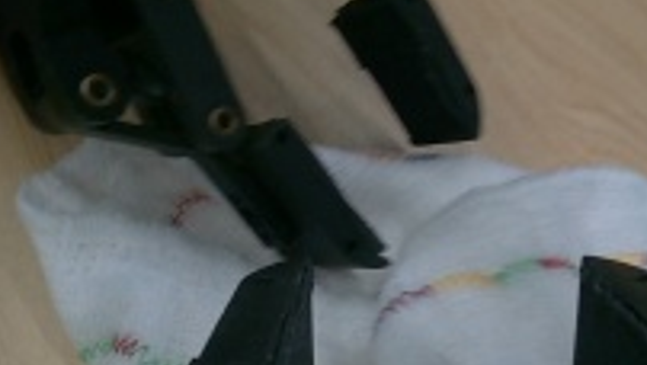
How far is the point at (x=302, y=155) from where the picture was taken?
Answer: Approximately 144 mm.
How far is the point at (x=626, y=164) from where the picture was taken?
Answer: Approximately 193 mm.
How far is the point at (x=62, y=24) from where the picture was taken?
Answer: Approximately 131 mm.
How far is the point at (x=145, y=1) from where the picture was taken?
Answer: Approximately 121 mm.
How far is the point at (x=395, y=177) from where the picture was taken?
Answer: Approximately 181 mm.
